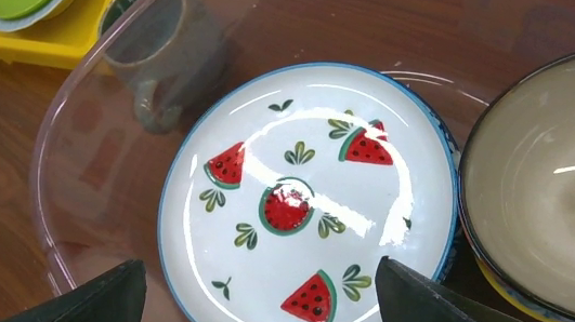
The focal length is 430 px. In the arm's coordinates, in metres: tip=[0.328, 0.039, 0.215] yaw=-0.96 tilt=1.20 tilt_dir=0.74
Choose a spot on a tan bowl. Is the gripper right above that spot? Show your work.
Tan bowl: at (530, 168)
Spot straight below the gripper: (326, 302)
Error right in the image ~ 0.117 m
Error up in the image ~ 0.064 m
Image right, in the arm's axes = (cos(yaw), sin(yaw)) = (cos(-0.96), sin(-0.96)) = (0.574, -0.819)
Image up, in the arm's axes = (-sin(yaw), cos(yaw)) = (0.819, 0.574)
Move = error right * image right + error up * image up = 0.117 * (0.574, -0.819) + 0.064 * (0.819, 0.574) = (0.120, -0.059) m
Target = tip + move = (0.328, 0.039) + (0.120, -0.059) = (0.448, -0.020) m
Length of the move = sqrt(0.120**2 + (-0.059)**2) = 0.134 m
Lined up (within 0.02 m)? 0.134 >= 0.02, so no
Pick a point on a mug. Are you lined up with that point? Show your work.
Mug: at (169, 58)
Spot straight below the gripper: (326, 302)
Error right in the image ~ -0.095 m
Error up in the image ~ 0.168 m
Image right, in the arm's axes = (cos(yaw), sin(yaw)) = (cos(-0.96), sin(-0.96)) = (0.574, -0.819)
Image up, in the arm's axes = (-sin(yaw), cos(yaw)) = (0.819, 0.574)
Move = error right * image right + error up * image up = -0.095 * (0.574, -0.819) + 0.168 * (0.819, 0.574) = (0.083, 0.174) m
Target = tip + move = (0.328, 0.039) + (0.083, 0.174) = (0.411, 0.213) m
Length of the move = sqrt(0.083**2 + 0.174**2) = 0.193 m
Lined up (within 0.02 m)? 0.193 >= 0.02, so no
